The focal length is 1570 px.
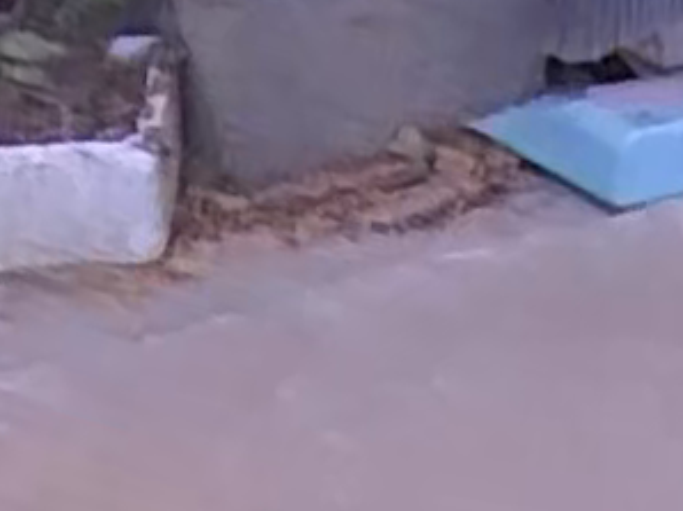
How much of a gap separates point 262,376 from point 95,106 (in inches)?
15.11

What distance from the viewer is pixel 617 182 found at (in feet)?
4.847

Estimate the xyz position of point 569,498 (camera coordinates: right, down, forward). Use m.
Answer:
(0.162, 0.172, 1.106)

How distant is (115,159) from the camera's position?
4.546ft

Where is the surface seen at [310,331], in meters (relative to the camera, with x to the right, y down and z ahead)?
(-0.025, 0.062, 1.287)

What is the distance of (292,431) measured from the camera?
118.9cm

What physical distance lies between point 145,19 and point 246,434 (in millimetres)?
522

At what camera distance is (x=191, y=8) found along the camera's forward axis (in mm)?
1522

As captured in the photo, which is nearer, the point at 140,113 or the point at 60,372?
the point at 60,372

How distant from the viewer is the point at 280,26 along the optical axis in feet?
5.051

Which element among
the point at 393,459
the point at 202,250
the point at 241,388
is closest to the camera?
the point at 393,459

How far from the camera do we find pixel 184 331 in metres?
1.302

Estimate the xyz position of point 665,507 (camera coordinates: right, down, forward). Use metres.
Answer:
(0.230, 0.179, 1.106)

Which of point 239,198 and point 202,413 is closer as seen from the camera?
point 202,413

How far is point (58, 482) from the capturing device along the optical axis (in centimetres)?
113.2

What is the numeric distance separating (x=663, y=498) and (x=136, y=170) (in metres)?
0.551

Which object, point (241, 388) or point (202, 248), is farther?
point (202, 248)

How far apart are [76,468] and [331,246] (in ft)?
1.292

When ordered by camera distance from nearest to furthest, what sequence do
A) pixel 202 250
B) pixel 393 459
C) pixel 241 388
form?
pixel 393 459, pixel 241 388, pixel 202 250

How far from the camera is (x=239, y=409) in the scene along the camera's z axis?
1231mm

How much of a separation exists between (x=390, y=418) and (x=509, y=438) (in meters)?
0.093

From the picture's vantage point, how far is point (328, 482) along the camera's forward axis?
1.109m

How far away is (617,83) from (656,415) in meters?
0.453
